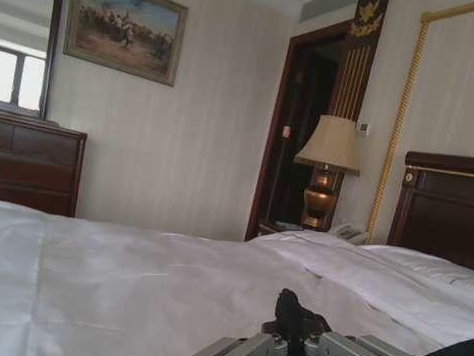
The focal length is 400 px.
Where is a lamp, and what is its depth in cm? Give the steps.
Pixel: (330, 150)
Opposite edges: (322, 115), (331, 213)
Apparent size = sqrt((331 - 322)^2 + (213 - 115)^2) = 98 px
Physical size ≈ 63.4 cm
Distance = focal length * physical size / apparent size = 400 * 63.4 / 98 = 258.8 cm
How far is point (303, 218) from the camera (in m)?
2.77
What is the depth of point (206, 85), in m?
3.37
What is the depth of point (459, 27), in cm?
213.4
